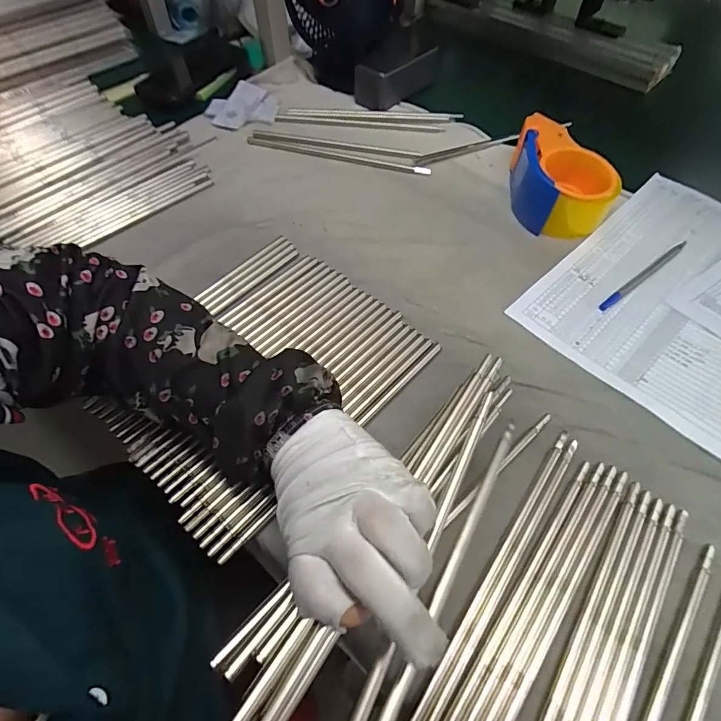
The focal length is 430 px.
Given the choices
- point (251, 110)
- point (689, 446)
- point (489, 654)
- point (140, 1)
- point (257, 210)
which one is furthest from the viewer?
point (140, 1)

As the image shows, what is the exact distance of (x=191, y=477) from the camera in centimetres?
31.0

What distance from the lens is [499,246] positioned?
1.504 ft

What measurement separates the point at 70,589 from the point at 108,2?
0.81m

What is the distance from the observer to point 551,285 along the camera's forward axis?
42.4 centimetres

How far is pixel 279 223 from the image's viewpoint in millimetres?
472

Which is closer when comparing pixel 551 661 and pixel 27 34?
pixel 551 661

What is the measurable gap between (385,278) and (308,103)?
0.36 metres

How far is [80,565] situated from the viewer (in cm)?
22.1

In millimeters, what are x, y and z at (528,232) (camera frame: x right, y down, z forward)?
(185, -141, 474)

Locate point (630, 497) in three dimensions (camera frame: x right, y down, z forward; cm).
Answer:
(19.1, 9.7, 30.6)

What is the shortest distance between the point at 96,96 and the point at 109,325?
0.59 meters

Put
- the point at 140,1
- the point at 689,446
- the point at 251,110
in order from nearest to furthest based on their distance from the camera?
the point at 689,446 < the point at 251,110 < the point at 140,1

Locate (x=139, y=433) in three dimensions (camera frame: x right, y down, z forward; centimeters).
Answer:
(-16.9, 5.6, 32.9)

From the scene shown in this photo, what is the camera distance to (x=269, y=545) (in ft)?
0.98

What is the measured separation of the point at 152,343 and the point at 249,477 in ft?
0.38

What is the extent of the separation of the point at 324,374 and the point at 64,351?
152 millimetres

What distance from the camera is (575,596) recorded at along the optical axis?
0.27 m

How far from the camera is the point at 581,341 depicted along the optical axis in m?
0.39

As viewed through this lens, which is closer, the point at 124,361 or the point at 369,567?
the point at 369,567

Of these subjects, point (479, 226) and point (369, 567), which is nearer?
point (369, 567)

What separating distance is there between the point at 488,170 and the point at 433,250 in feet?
0.56

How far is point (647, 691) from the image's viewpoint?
246 millimetres
